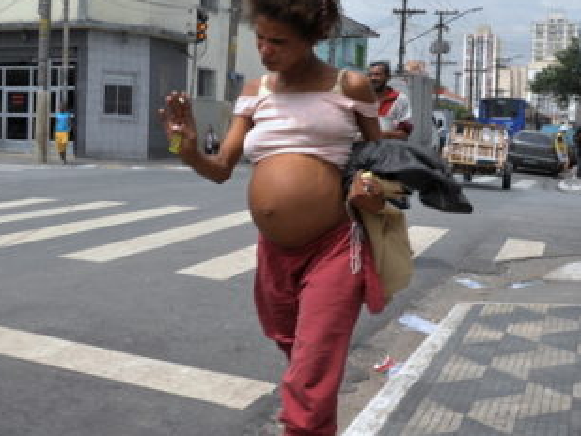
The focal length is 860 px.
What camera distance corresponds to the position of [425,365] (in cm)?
443

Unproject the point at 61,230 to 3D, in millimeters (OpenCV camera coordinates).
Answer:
(-2483, 129, 9231)

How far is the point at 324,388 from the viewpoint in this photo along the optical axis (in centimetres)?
262

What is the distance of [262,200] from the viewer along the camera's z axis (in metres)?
2.75

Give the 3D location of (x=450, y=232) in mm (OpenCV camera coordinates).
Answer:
(1886, 159, 10251)

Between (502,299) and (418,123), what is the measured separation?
27.7 meters

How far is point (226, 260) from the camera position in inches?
300

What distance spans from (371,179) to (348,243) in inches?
9.9

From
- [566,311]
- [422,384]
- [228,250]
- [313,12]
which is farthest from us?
[228,250]

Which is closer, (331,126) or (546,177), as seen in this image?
(331,126)

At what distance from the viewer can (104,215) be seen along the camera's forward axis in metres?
10.7

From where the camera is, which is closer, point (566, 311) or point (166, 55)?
point (566, 311)

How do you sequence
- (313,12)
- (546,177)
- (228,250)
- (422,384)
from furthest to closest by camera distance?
(546,177) > (228,250) > (422,384) > (313,12)

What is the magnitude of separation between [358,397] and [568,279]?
143 inches

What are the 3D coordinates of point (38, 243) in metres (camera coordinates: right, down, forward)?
(-2.45, 0.24, 8.30)

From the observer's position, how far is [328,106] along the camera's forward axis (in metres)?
2.77

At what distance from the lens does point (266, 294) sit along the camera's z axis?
2.91 metres

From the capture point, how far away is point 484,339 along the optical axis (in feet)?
16.2

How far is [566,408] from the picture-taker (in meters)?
3.75

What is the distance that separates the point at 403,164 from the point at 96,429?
1.79 metres

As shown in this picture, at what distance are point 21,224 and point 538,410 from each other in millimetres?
7240

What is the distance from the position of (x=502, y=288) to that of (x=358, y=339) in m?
2.17

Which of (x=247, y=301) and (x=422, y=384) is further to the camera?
(x=247, y=301)
